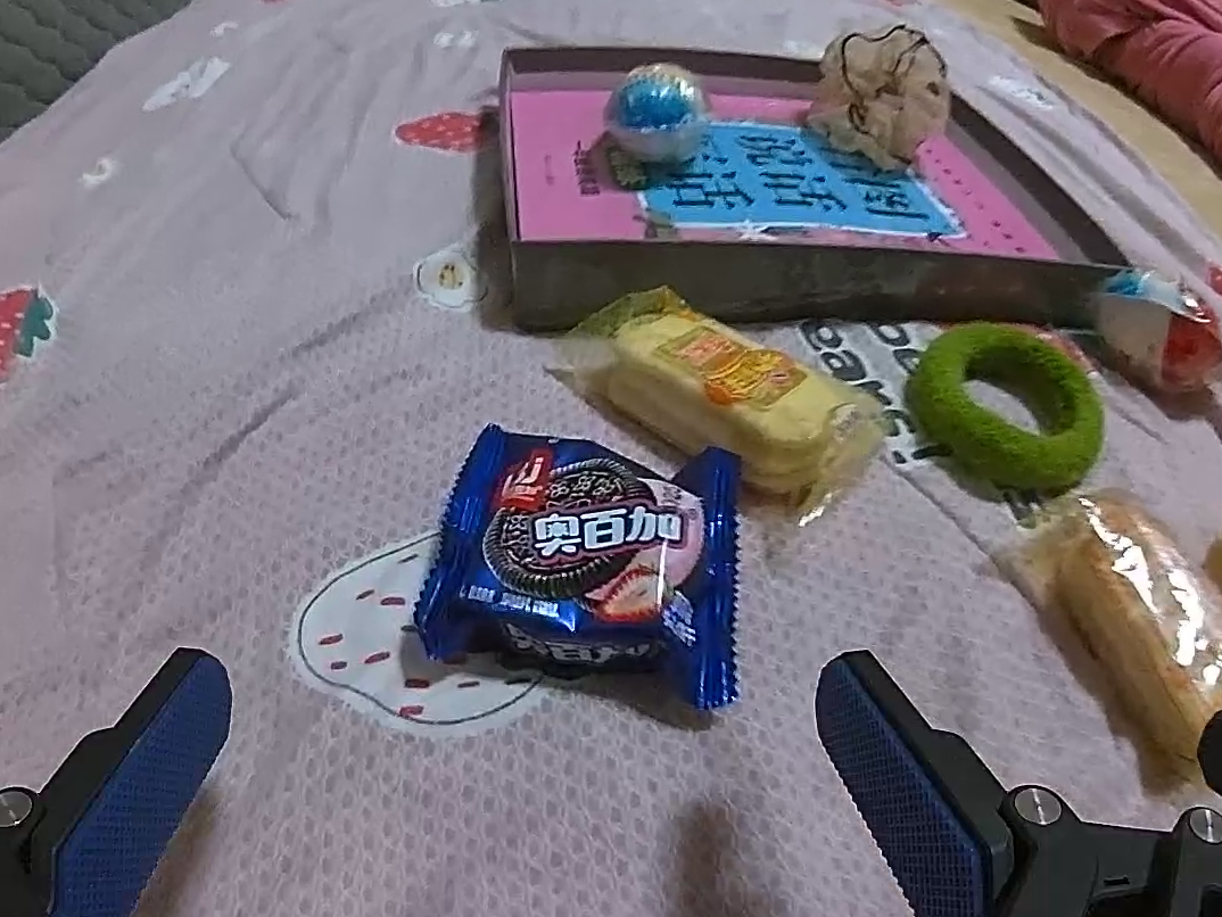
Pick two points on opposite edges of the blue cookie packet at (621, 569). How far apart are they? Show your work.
Actual size ≈ 7.0 cm
Endpoints: (438, 550), (734, 581)
Size in pixels = √((734 − 438)² + (581 − 550)²) = 298 px
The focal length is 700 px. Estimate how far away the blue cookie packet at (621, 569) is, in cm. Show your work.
Depth = focal length × actual size ÷ size in pixels = 700 × 7.0 ÷ 298 = 16.4 cm
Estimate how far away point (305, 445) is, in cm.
20.6
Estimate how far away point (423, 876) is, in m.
0.125
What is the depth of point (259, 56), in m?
0.470
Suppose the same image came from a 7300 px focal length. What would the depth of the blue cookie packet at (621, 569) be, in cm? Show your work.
Depth = focal length × actual size ÷ size in pixels = 7300 × 7.0 ÷ 298 = 171.5 cm
